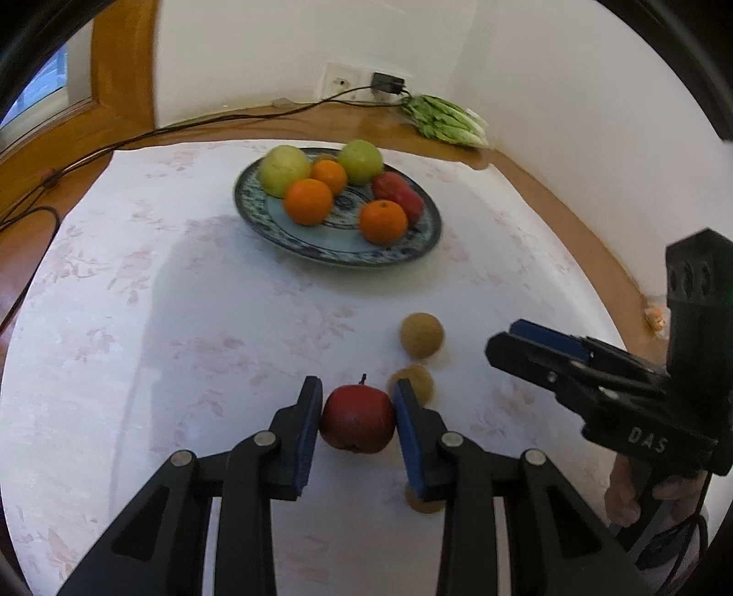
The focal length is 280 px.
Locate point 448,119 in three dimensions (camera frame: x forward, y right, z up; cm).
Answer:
(44.3, 18.6, 38.2)

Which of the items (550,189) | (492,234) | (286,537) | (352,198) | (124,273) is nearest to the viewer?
(286,537)

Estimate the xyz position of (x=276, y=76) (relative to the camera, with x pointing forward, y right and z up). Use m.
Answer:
(0.362, -0.141, 0.424)

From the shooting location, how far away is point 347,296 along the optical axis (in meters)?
0.178

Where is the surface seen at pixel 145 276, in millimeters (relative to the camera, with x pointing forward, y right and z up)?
(147, -137, 23)

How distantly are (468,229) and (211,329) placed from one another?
0.251 meters

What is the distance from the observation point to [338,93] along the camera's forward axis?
45.7 centimetres

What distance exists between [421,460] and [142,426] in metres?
0.129

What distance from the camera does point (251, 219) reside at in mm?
177

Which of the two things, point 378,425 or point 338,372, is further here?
point 338,372

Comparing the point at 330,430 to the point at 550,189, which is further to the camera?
the point at 550,189

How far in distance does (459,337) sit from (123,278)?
0.233 meters

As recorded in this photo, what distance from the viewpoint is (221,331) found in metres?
0.143

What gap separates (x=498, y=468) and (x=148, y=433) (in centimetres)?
14.9

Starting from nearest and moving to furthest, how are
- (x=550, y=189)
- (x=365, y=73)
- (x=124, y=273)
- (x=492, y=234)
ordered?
1. (x=124, y=273)
2. (x=492, y=234)
3. (x=365, y=73)
4. (x=550, y=189)

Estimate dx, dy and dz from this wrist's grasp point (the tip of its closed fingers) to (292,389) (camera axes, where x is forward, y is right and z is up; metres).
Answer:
(0.005, -0.031, -0.004)

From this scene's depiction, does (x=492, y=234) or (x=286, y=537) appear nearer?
(x=286, y=537)

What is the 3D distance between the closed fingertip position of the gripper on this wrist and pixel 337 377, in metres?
0.017

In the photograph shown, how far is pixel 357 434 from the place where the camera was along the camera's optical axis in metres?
0.098

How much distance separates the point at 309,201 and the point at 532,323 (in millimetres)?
170

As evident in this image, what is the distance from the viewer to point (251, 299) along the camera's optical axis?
15.9cm

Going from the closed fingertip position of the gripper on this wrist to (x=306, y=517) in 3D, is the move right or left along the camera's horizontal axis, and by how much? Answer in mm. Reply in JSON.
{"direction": "left", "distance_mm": 22}

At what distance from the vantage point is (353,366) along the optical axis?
15.1cm

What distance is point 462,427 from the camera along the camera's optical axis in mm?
144

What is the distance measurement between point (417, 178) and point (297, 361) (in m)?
0.270

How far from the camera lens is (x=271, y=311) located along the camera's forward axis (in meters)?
0.158

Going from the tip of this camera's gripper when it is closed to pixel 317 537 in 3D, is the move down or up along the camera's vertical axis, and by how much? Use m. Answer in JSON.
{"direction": "down", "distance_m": 0.066}
